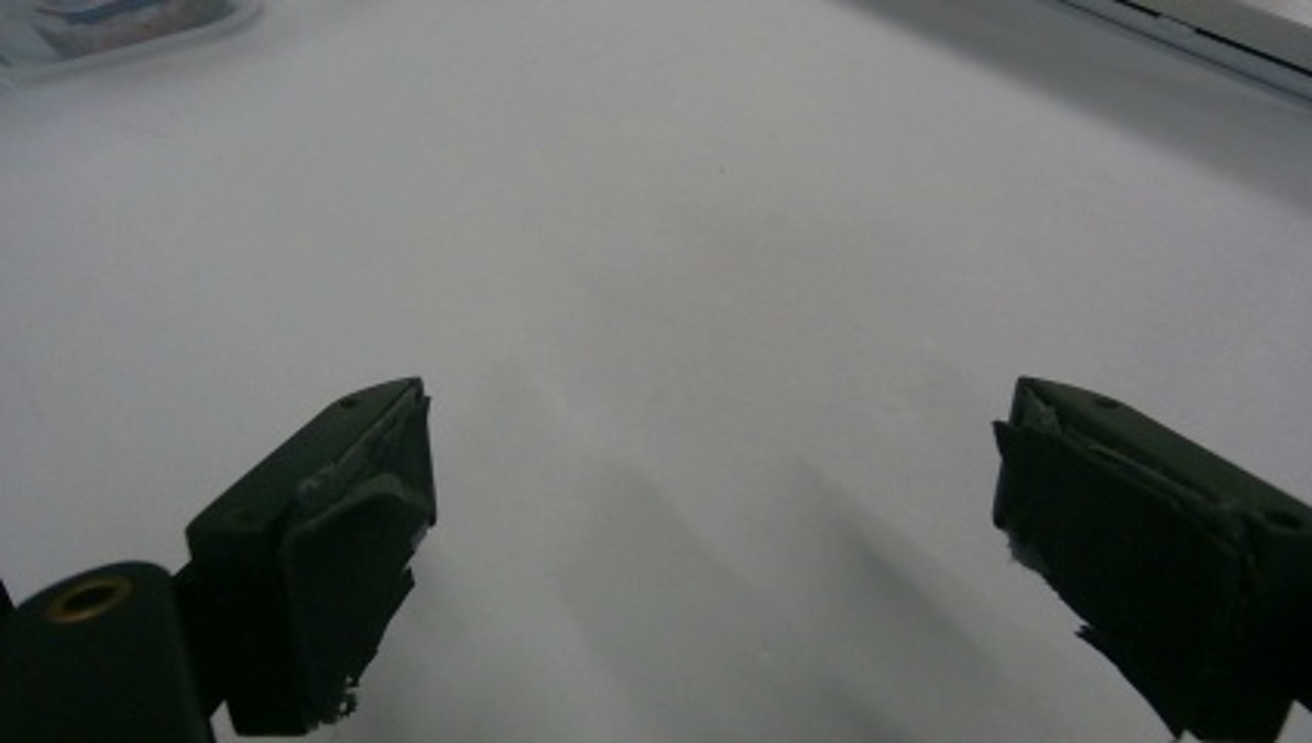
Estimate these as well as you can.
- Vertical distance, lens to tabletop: 12 centimetres
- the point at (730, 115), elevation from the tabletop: 0 centimetres
